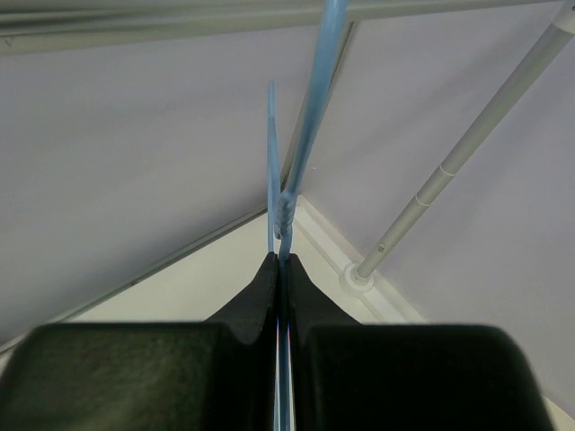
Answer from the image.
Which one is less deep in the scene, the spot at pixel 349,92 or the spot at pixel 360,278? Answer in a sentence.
The spot at pixel 349,92 is closest.
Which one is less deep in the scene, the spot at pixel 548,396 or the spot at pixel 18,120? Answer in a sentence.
The spot at pixel 18,120 is closest.
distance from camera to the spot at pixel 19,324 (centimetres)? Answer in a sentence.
The camera is 49.3 cm from the spot at pixel 19,324.
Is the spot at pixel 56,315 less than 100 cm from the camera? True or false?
true
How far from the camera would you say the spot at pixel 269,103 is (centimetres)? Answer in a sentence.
Its depth is about 49.6 cm.
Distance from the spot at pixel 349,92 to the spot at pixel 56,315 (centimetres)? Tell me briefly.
Looks like 55.6 cm.
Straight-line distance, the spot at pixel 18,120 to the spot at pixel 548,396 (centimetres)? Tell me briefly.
73.7 cm
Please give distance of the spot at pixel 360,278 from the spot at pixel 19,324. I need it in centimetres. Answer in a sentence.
I'd say 52.9 cm.
